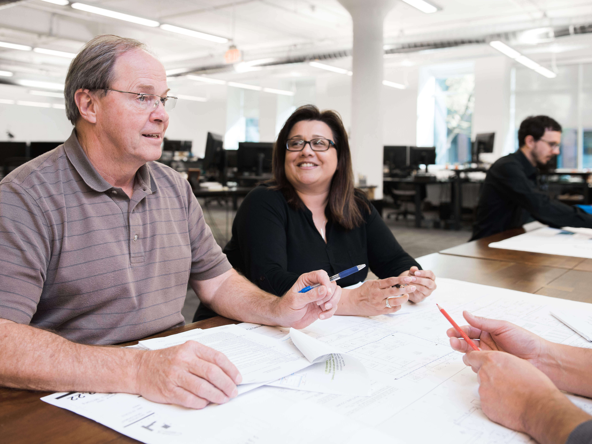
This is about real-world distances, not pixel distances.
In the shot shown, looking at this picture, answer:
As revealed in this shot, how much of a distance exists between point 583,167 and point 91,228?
43.6 feet

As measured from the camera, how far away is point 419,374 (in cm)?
90

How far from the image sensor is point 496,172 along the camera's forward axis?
3207 mm

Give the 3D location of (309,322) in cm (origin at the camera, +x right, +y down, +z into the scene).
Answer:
(3, 24, 115)

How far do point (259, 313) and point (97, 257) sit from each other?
404 mm

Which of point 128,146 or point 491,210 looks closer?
point 128,146

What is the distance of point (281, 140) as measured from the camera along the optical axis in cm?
201

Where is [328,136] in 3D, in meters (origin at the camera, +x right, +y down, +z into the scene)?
(0.13, -0.35, 1.96)

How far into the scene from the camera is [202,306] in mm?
1587

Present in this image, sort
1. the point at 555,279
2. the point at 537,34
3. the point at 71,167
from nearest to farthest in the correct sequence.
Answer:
1. the point at 71,167
2. the point at 555,279
3. the point at 537,34

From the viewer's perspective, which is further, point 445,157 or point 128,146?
point 445,157

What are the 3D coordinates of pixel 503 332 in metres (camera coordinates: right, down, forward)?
(0.40, 0.21, 0.93)

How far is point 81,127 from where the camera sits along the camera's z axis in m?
1.20

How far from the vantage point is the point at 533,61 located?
9489mm

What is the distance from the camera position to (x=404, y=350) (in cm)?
103

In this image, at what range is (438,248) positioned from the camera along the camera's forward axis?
21.5ft

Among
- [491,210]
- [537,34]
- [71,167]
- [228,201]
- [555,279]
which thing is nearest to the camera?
[71,167]

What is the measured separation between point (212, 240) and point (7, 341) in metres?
0.64

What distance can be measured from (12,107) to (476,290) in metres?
17.7

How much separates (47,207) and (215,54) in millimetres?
12637

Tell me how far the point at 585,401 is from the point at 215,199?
11665 mm

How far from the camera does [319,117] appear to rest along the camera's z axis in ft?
6.50

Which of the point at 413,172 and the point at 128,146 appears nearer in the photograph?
the point at 128,146
